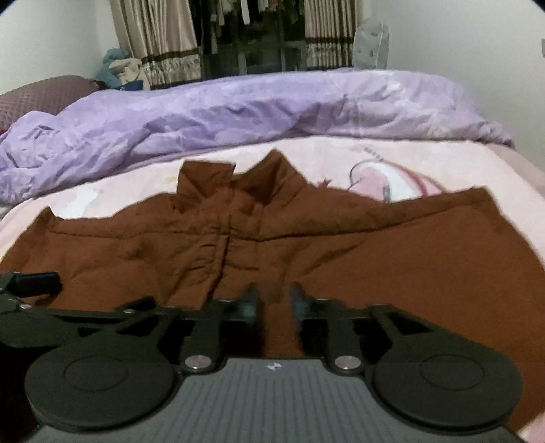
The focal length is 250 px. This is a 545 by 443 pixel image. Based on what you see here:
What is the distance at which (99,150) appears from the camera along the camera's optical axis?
468 mm

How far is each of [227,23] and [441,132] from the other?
110.57 inches

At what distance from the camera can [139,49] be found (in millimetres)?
1599

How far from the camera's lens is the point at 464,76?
3.229 feet

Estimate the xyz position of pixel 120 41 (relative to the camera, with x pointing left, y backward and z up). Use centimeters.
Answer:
(156.0, -163.1, 189.9)

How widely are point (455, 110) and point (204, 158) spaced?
0.70m

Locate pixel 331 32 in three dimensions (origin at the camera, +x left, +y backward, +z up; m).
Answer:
(-0.517, -1.769, 1.837)

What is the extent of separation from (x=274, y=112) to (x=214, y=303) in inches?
19.26

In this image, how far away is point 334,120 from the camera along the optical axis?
0.48 metres

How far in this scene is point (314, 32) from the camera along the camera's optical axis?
177.3 centimetres

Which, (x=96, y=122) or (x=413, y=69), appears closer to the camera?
(x=96, y=122)

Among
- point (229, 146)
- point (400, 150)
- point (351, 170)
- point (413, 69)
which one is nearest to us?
point (351, 170)

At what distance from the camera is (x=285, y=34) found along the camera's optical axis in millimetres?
2385

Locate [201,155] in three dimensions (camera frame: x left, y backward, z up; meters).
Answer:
(0.148, -0.470, 0.148)

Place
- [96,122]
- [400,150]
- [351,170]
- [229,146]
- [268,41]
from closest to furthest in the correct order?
1. [351,170]
2. [400,150]
3. [229,146]
4. [96,122]
5. [268,41]

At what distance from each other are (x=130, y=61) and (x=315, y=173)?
2.40m

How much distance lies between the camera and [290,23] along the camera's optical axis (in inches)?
87.73

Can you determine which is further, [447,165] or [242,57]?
[242,57]

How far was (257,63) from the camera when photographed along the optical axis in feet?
9.03

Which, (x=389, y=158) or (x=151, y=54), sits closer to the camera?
(x=389, y=158)

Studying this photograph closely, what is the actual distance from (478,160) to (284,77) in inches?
22.36

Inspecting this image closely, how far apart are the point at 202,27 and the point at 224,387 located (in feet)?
10.42

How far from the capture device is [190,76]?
6.052ft
